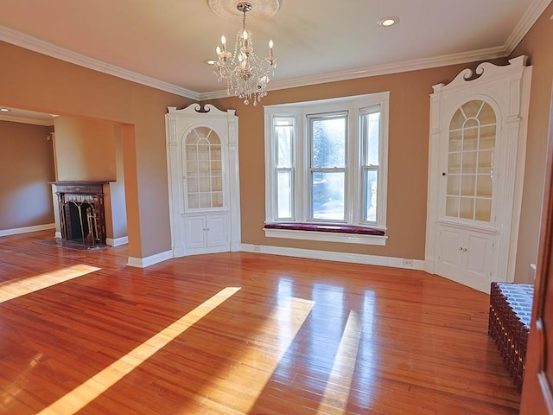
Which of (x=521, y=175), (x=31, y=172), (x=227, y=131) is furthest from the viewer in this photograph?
(x=31, y=172)

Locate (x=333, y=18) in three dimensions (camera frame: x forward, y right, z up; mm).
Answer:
(2863, 540, 1801)

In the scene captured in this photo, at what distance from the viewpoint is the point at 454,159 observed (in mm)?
3811

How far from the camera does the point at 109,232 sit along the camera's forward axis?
243 inches

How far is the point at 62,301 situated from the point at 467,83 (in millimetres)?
5317

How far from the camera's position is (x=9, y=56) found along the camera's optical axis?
3041mm

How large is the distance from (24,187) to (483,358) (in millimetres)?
9665

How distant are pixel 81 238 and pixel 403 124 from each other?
6898 mm

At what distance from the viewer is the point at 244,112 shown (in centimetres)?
518

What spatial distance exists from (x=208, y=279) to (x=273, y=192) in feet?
6.28

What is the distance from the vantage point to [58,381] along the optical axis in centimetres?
207

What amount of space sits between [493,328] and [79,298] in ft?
13.6

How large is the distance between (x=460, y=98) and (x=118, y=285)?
4.88 meters

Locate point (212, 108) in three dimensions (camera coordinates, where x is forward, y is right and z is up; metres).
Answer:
(5.14, -1.09, 1.69)

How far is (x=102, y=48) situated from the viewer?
3.42 metres

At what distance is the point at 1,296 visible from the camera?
3551 mm

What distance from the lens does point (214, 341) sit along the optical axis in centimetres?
255

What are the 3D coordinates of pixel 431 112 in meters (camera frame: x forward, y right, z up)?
(3.95, 2.04, 1.25)

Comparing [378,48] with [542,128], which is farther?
[378,48]

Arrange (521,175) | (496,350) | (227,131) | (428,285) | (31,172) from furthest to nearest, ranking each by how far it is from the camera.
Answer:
(31,172) → (227,131) → (428,285) → (521,175) → (496,350)

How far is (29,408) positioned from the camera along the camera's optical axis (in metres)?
1.83

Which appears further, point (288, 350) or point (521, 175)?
point (521, 175)

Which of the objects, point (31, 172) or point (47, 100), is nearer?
point (47, 100)
